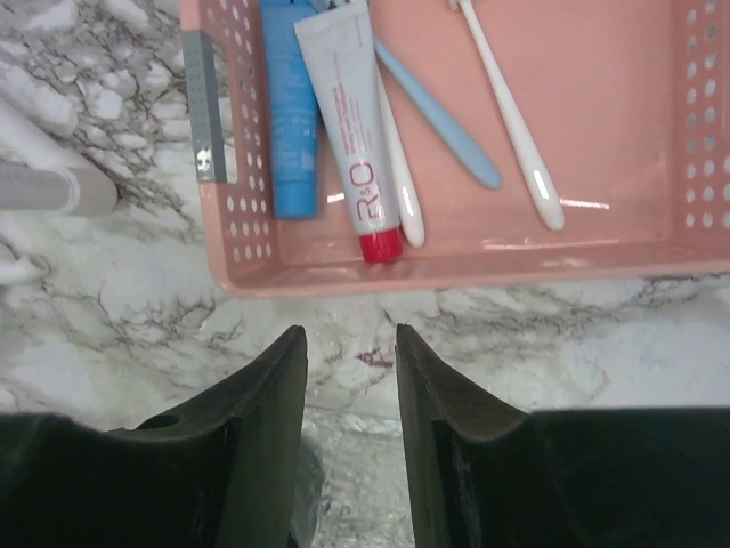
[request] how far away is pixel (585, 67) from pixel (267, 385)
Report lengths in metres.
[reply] A straight line from pixel (267, 385) to pixel (585, 67) would be 0.296 metres long.
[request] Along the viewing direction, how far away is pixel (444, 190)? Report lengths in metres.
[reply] The distance between the lens and pixel (444, 190) is 0.305 metres.
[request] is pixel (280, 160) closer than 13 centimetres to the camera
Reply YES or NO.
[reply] NO
